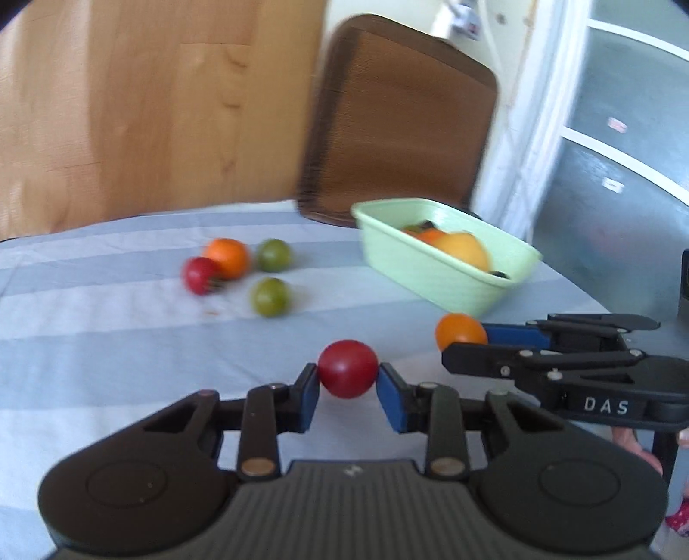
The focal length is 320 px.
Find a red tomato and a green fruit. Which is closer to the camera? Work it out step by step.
Red tomato: at (348, 366), depth: about 14.3 cm
Green fruit: at (271, 298), depth: about 21.0 cm
Compare the depths: 14.3 < 21.0
Closer to the camera: red tomato
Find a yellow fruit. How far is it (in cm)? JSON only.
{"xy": [463, 246], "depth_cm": 25.9}
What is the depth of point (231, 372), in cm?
17.2
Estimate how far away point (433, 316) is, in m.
0.266
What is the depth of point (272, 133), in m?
0.377
